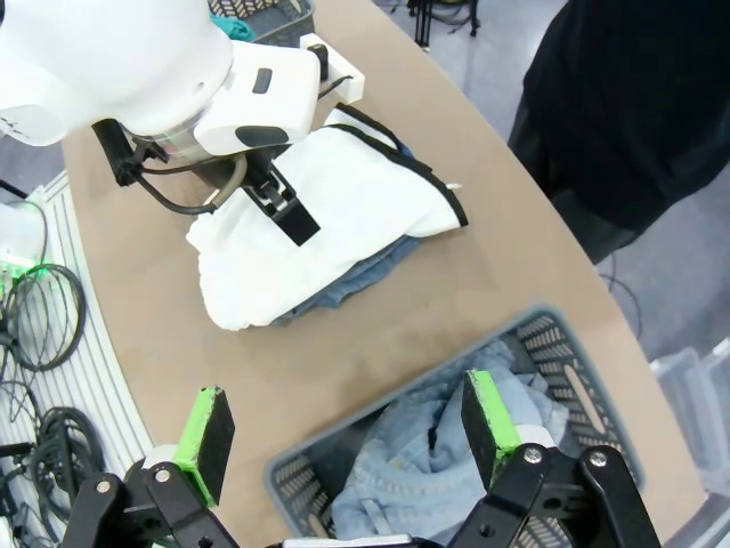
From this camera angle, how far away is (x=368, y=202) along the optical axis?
0.435 metres

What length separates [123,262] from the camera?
1.716ft

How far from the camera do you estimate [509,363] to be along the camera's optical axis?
1.452ft

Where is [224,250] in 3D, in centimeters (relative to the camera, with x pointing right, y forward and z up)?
(-15.4, 43.6, 3.6)

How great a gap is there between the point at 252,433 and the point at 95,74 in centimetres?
41.9

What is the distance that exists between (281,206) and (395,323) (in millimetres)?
212

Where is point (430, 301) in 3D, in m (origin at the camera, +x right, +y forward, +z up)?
(0.075, 0.477, -0.021)

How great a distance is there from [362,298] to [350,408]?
0.418 ft

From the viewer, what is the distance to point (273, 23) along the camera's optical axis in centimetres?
58.7

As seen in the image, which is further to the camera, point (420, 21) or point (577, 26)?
point (420, 21)

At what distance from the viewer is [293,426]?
0.460 m

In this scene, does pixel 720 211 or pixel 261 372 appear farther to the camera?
pixel 720 211

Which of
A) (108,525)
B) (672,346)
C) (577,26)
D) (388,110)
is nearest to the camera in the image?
(108,525)

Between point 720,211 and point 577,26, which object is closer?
point 577,26

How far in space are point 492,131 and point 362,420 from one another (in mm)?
404

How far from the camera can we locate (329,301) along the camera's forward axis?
0.462 metres

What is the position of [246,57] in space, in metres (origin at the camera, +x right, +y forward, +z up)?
(-0.075, 0.230, 0.143)

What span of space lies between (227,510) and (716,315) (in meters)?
1.798

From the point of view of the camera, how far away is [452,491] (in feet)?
1.040

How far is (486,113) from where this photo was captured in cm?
147.6

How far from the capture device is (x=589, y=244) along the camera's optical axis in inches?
27.03

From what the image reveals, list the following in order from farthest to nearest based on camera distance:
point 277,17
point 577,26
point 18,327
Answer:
1. point 18,327
2. point 277,17
3. point 577,26

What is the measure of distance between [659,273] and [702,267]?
25.0 cm
